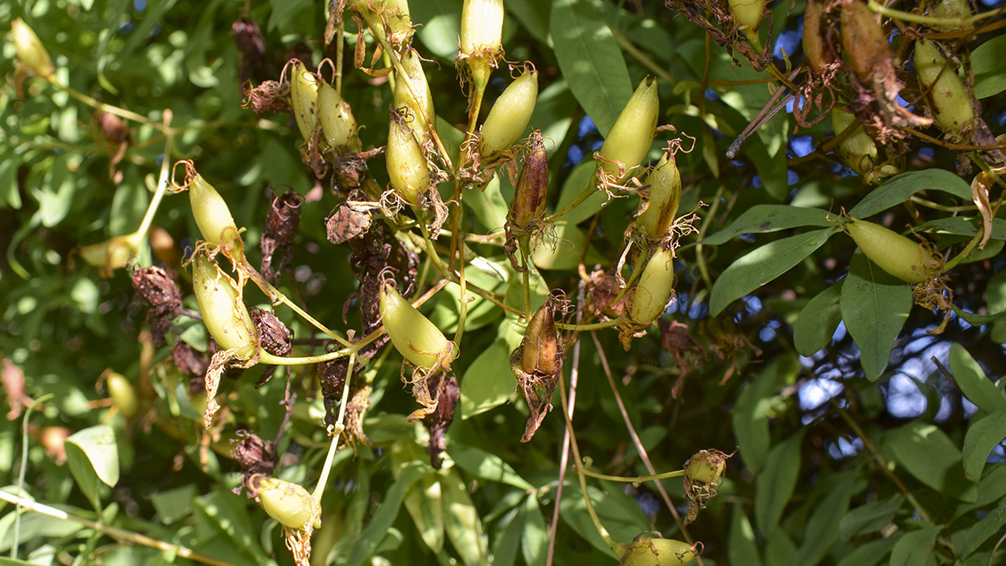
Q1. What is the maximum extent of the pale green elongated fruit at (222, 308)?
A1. That's around 1.5 cm.

